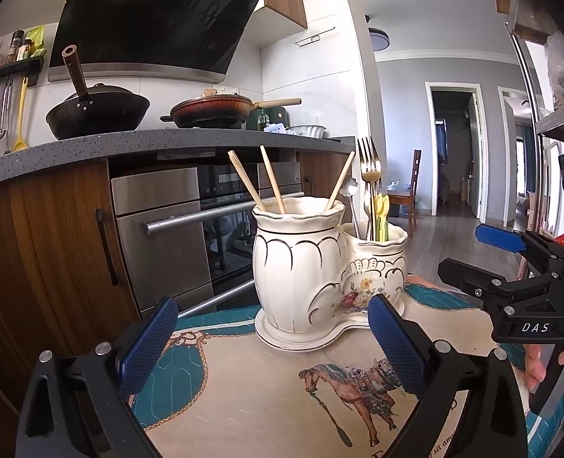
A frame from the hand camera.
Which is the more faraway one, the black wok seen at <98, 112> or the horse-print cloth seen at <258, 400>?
black wok
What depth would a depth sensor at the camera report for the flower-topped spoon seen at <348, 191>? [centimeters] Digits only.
29.3
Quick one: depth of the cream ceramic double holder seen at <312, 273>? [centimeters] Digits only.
19.2
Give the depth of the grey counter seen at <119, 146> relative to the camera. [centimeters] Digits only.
33.9
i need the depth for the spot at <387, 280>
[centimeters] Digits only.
21.8
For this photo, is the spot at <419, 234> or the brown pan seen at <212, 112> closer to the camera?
brown pan seen at <212, 112>
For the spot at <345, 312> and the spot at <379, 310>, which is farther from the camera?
spot at <345, 312>
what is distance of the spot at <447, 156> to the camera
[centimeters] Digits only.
362.9
